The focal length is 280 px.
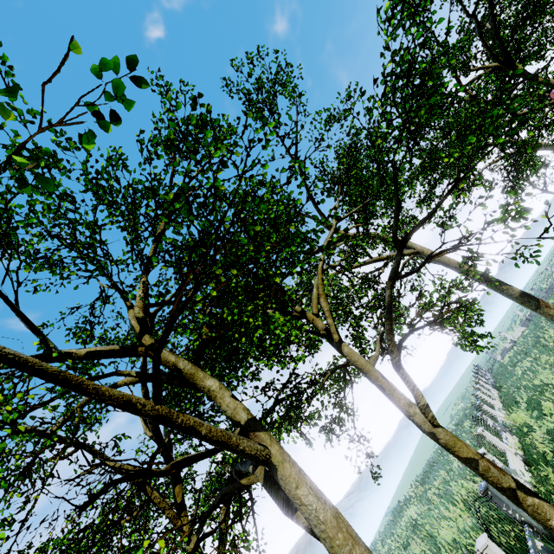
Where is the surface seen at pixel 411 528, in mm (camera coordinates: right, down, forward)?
(11283, 21078, 23219)

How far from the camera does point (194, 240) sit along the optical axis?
5.83 meters

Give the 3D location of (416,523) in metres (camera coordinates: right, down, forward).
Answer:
(11.44, 20.16, 22.67)

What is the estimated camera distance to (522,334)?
35.7 metres

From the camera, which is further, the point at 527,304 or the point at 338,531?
the point at 527,304

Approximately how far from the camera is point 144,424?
13.2 metres

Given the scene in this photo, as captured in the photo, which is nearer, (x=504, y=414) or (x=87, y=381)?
(x=87, y=381)

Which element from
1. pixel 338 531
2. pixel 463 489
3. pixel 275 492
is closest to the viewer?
pixel 338 531

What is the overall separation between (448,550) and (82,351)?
22.2 meters

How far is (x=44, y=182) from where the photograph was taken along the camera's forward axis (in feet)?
6.82

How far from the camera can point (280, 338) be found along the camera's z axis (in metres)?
7.59

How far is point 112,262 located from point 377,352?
27.7 ft

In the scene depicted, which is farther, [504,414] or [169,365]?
[504,414]

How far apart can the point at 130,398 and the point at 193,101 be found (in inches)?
203

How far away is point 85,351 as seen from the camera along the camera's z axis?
7.46 metres

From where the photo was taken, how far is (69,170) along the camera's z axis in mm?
8406

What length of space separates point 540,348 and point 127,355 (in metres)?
31.6

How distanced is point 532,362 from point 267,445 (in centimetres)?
2749

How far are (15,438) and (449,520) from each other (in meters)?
23.4

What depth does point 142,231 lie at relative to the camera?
934 centimetres

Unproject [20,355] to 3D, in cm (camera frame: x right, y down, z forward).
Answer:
(-372, 113, 401)

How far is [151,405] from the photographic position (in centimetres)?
500

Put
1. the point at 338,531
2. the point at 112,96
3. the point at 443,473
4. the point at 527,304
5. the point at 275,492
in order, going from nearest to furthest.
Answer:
the point at 112,96 → the point at 338,531 → the point at 275,492 → the point at 527,304 → the point at 443,473
